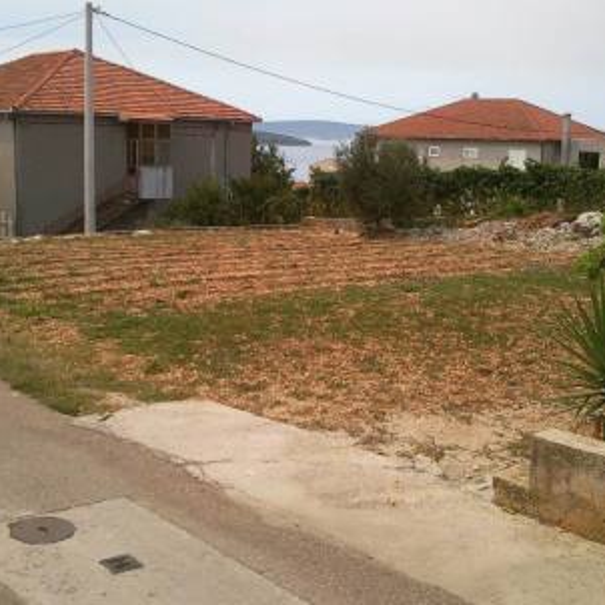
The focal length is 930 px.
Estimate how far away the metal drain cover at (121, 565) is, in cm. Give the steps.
Edges: (98, 561), (144, 565)
Actual span ~ 23.4 cm
Span in the image = sqrt((144 - 98)**2 + (565 - 561)**2) = 46 px
Distance from the camera = focal length * actual span / span in the image = 930 * 23.4 / 46 = 473.1 cm
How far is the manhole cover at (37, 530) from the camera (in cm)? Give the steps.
Edges: (8, 530), (76, 530)
Actual span ~ 38.2 cm
Span in the image = 76 - 8 = 68 px
Distance from the camera = focal length * actual span / span in the image = 930 * 38.2 / 68 = 522.4 cm
